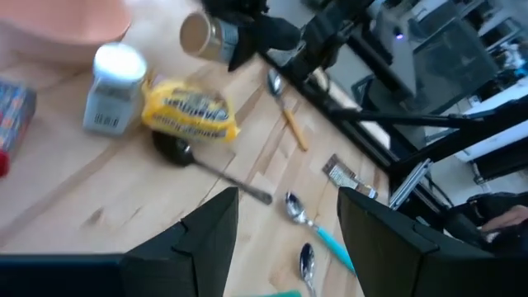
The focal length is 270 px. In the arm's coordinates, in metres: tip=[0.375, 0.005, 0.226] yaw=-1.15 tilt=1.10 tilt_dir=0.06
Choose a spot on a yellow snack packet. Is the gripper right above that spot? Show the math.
Yellow snack packet: at (187, 110)
Where the gripper would land: (142, 285)
Gap right in the image ~ -0.010 m (measured parallel to the ground, though from here the point appears right of the landing spot)
Gap up in the image ~ 0.195 m
Image right, in the arm's axes = (cos(yaw), sin(yaw)) = (cos(-1.15), sin(-1.15)) = (0.408, -0.913)
Image up, in the arm's axes = (-sin(yaw), cos(yaw)) = (0.913, 0.408)
Move = gap right * image right + gap up * image up = -0.010 * (0.408, -0.913) + 0.195 * (0.913, 0.408) = (0.174, 0.089) m
New position = tip + move = (0.375, 0.005) + (0.174, 0.089) = (0.549, 0.094) m
Distance to move = sqrt(0.174**2 + 0.089**2) = 0.195 m
Lined up (within 0.02 m)? 0.195 >= 0.02, so no
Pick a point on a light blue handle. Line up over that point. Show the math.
Light blue handle: at (336, 247)
Where the gripper would land: (142, 285)
Gap right in the image ~ 0.285 m
Gap up in the image ~ 0.084 m
Image right, in the arm's axes = (cos(yaw), sin(yaw)) = (cos(-1.15), sin(-1.15)) = (0.408, -0.913)
Image up, in the arm's axes = (-sin(yaw), cos(yaw)) = (0.913, 0.408)
Move = gap right * image right + gap up * image up = 0.285 * (0.408, -0.913) + 0.084 * (0.913, 0.408) = (0.193, -0.226) m
New position = tip + move = (0.375, 0.005) + (0.193, -0.226) = (0.568, -0.221) m
Distance to move = sqrt(0.193**2 + (-0.226)**2) = 0.297 m
Lined up before the move (within 0.02 m)? 0.297 >= 0.02, so no
